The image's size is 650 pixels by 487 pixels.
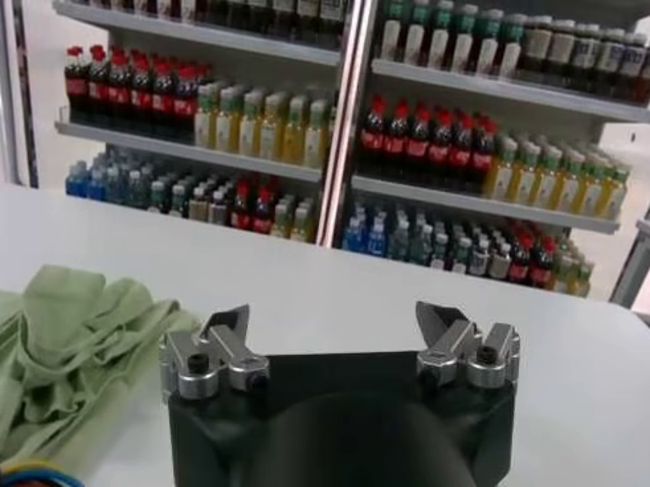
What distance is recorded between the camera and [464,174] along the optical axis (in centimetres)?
141.5

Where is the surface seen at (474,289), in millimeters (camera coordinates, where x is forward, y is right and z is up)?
(598, 209, -64)

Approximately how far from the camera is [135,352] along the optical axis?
370 mm

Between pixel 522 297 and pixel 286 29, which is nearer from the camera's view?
pixel 522 297

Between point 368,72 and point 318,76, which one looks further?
point 318,76

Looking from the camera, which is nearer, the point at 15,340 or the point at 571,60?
the point at 15,340

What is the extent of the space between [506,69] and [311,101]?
24.36 inches

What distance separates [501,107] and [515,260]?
586 mm

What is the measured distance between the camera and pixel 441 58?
1.33 meters

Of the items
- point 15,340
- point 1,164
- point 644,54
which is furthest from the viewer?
point 1,164

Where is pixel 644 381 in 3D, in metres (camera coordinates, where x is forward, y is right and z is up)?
(0.453, 0.347, -0.150)

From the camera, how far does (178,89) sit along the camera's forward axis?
1.41 metres

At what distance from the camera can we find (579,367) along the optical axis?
45.9 cm

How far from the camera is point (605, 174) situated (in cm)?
135.5

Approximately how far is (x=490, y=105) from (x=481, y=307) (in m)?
1.28

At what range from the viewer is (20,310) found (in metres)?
0.39

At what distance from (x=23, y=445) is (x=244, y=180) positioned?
1402 millimetres

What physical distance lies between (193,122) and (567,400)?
1348mm

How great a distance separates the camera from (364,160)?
1.43 metres

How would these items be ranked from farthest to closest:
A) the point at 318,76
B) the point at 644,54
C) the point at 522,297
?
1. the point at 318,76
2. the point at 644,54
3. the point at 522,297

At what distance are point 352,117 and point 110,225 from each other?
843 millimetres

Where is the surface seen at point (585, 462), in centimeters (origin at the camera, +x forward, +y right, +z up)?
(33.6, 21.0, -17.6)

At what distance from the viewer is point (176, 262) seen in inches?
20.65
